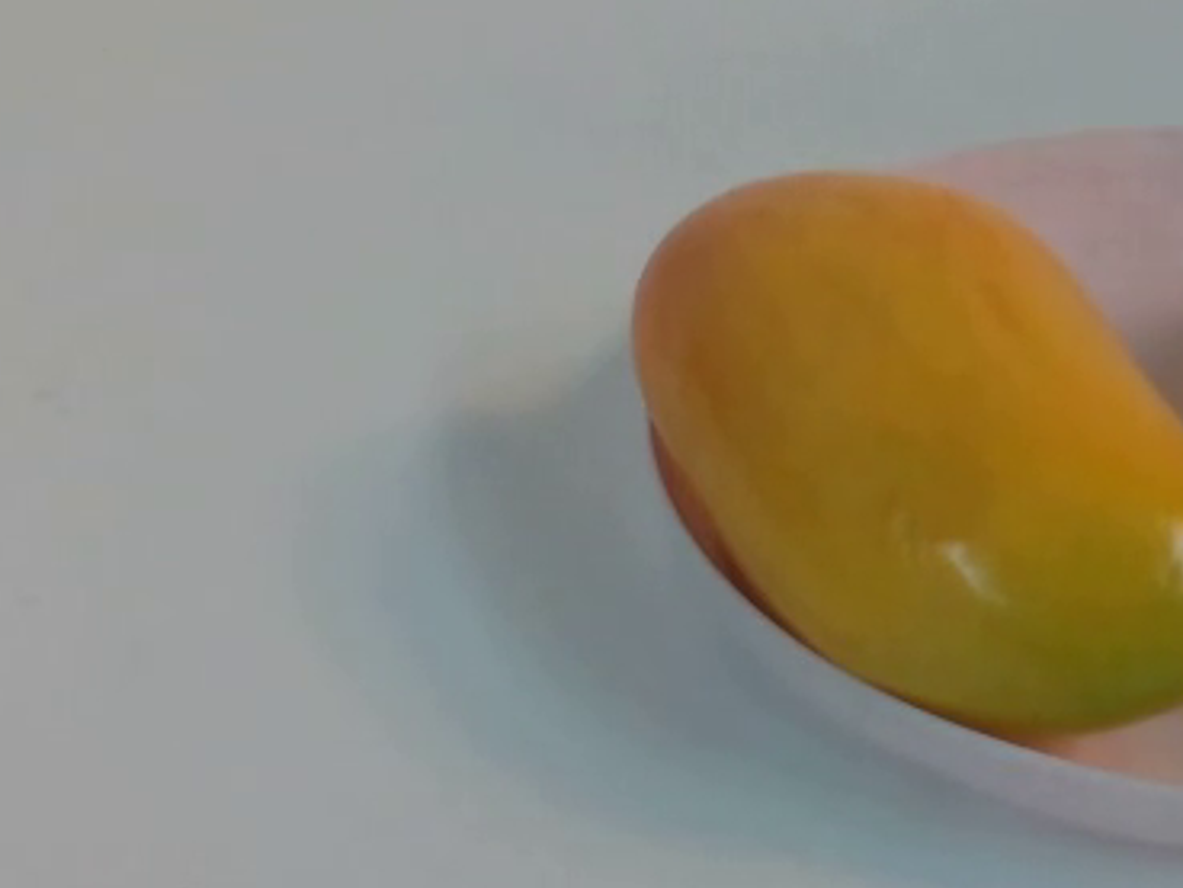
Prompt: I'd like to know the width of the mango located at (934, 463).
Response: 6.3 cm

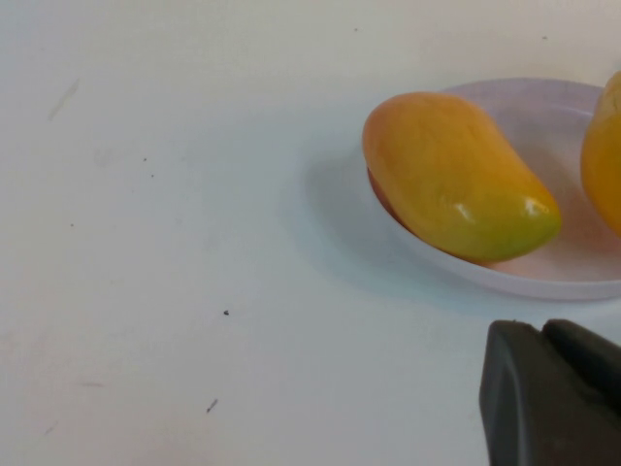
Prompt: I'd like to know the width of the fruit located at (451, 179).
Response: 6.2 cm

